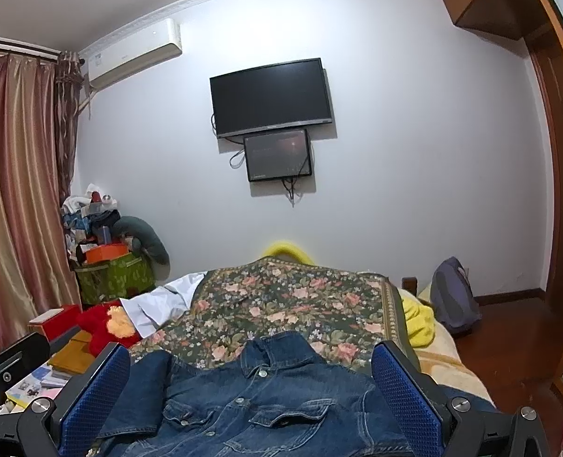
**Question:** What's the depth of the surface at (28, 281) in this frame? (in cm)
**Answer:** Estimated at 138.9 centimeters.

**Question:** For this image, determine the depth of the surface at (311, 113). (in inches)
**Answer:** The surface at (311, 113) sits about 65.6 inches away.

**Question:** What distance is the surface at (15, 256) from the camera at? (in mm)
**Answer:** 1293 millimeters or so.

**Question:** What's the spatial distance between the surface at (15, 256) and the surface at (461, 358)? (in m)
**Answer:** 2.808 meters or so.

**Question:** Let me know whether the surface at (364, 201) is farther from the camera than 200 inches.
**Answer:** No.

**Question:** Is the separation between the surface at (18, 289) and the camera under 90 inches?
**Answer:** Yes.

